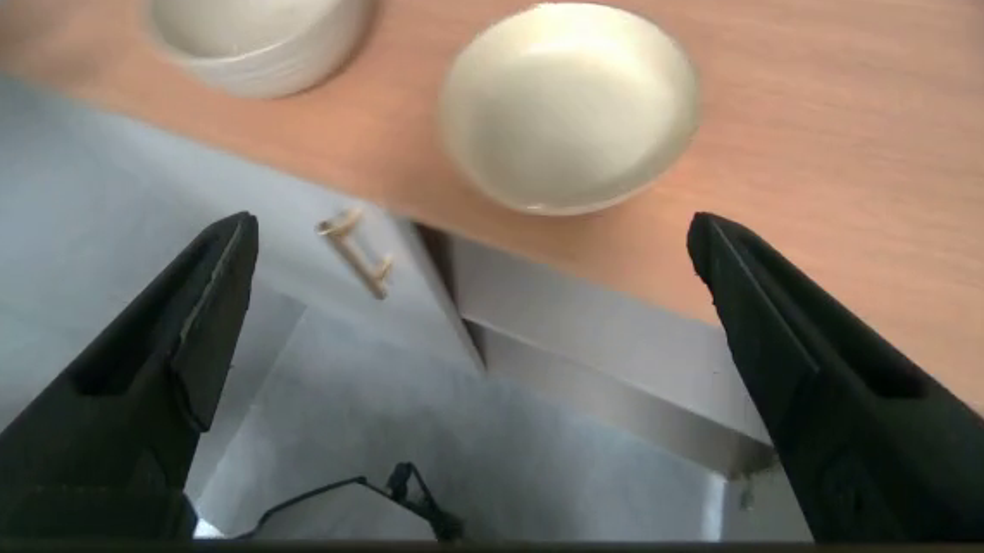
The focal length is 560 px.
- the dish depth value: 12.0 inches
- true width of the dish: 5.3 inches
